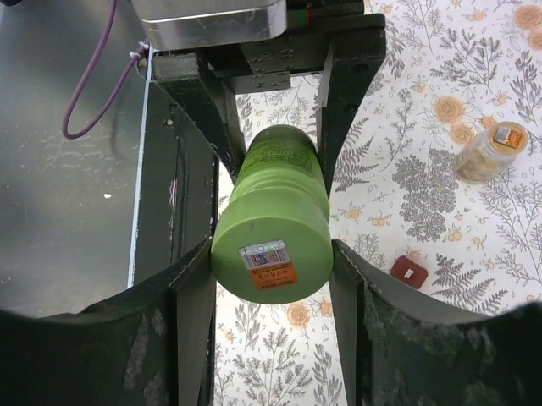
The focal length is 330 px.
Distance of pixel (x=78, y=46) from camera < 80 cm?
Yes
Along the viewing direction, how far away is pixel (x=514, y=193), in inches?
Approximately 17 in.
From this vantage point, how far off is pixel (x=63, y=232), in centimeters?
53 cm or so.
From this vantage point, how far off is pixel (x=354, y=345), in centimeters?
Its depth is about 10 cm.
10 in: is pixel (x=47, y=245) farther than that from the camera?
Yes
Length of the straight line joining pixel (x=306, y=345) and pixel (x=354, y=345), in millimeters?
I'd say 364 mm.
